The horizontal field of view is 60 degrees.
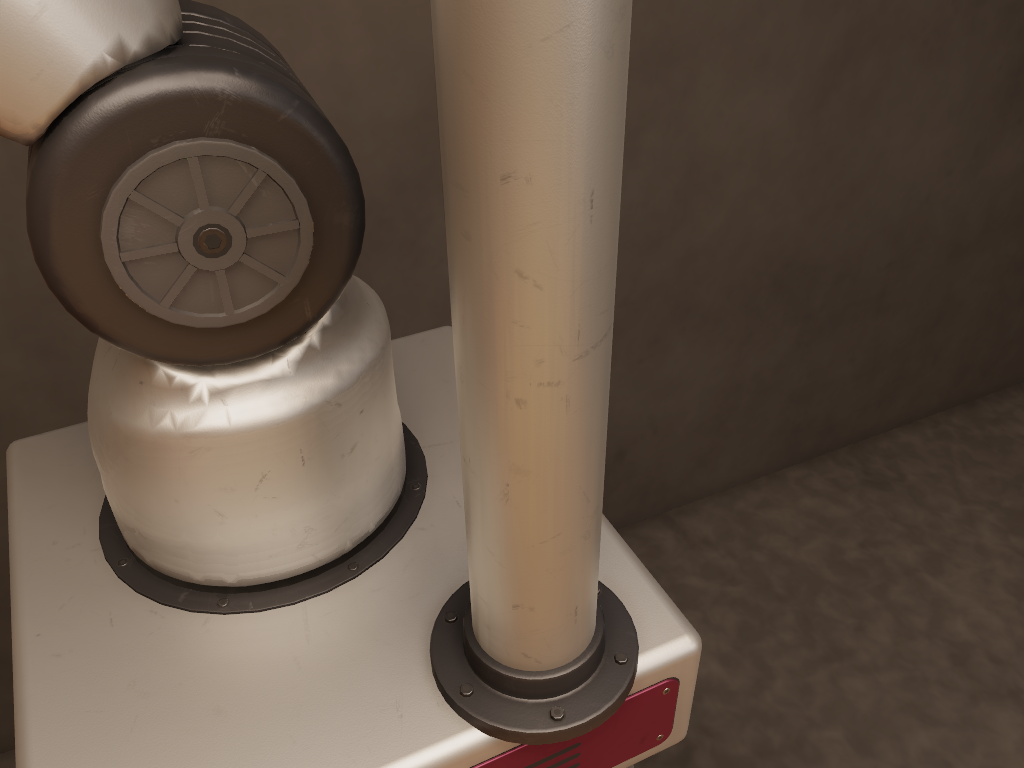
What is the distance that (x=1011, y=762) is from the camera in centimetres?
133.3

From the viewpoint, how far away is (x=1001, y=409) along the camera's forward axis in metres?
2.031

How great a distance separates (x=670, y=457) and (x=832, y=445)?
44.5 centimetres

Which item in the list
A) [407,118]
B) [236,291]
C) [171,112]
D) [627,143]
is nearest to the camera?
[171,112]

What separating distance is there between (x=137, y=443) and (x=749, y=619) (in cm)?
136.9

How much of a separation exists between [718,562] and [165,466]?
4.671 ft

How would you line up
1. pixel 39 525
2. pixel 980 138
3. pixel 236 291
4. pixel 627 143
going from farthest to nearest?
pixel 980 138 > pixel 627 143 > pixel 39 525 > pixel 236 291

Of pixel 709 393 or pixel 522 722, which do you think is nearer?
pixel 522 722

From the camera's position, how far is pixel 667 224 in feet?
4.476

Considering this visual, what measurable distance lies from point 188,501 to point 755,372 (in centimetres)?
140.4

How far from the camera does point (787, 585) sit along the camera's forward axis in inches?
63.45

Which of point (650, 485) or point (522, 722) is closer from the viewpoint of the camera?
point (522, 722)

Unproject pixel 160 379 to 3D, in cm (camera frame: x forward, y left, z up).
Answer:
(35.6, 14.0, 0.2)

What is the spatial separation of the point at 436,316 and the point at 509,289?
1023 millimetres

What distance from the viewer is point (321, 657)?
0.385 metres

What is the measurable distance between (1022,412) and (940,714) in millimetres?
911

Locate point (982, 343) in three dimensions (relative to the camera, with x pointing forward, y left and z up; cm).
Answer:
(194.4, -102.6, 8.8)

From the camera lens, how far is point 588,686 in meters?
0.363

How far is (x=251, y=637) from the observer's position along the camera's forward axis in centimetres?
39.5

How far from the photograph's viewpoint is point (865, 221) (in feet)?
5.120

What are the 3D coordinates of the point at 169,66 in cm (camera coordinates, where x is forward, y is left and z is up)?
(29.6, 11.4, 10.5)

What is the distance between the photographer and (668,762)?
1.334 metres

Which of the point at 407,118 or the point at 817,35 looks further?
the point at 817,35
